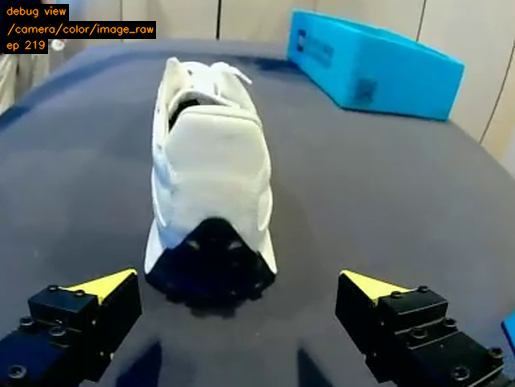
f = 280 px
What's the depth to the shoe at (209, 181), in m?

Approximately 0.12 m

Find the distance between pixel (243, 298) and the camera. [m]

Approximately 0.18 m

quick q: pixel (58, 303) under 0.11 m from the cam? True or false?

True

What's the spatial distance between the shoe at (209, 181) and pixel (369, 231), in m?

Approximately 0.17 m

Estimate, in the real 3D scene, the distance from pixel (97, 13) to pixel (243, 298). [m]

Approximately 2.09 m

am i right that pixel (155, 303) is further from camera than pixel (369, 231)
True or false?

False

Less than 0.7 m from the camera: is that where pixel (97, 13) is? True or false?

False

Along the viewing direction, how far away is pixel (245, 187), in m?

Approximately 0.13 m

